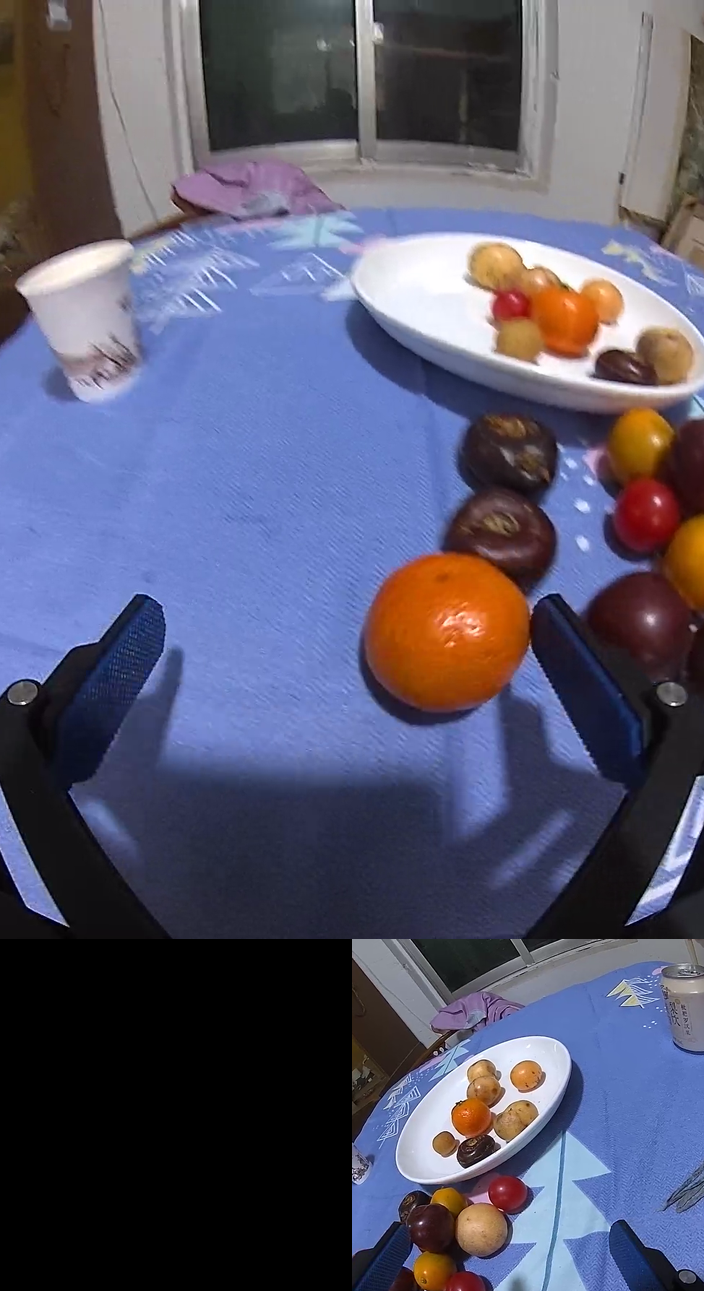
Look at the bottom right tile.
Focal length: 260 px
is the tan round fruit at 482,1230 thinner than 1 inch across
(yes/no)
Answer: no
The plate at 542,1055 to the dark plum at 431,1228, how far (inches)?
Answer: 10.1 inches
